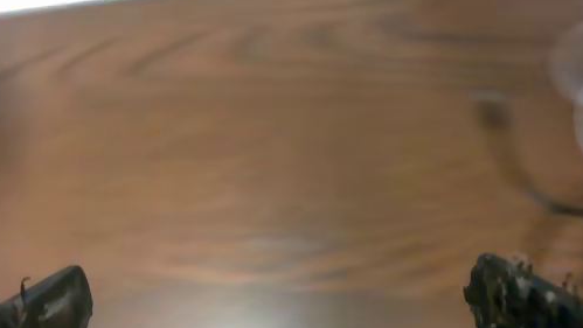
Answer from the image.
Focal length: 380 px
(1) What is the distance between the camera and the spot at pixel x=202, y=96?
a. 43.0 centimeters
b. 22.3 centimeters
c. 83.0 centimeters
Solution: a
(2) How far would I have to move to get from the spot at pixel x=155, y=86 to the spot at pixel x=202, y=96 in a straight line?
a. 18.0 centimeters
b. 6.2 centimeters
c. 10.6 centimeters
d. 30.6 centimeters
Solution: b
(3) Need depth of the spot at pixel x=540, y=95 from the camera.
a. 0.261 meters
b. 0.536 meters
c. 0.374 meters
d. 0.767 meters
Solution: c
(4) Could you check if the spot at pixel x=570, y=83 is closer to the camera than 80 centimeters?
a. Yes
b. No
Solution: a
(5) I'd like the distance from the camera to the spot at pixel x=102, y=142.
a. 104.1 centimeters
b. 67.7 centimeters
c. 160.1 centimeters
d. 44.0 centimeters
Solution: d
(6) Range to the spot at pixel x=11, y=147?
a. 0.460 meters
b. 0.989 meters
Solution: a
